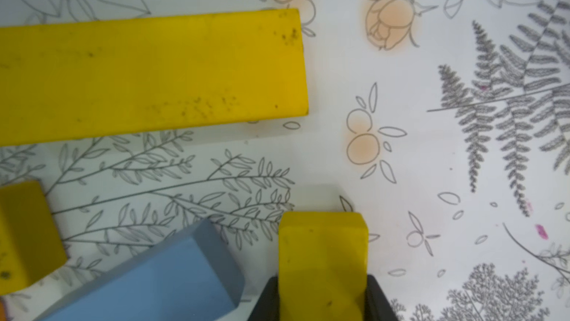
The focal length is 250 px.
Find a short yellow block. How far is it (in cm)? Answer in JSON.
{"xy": [322, 245], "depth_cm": 7.9}
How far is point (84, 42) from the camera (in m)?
0.068
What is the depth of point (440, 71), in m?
0.093
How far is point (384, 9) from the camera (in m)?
0.088
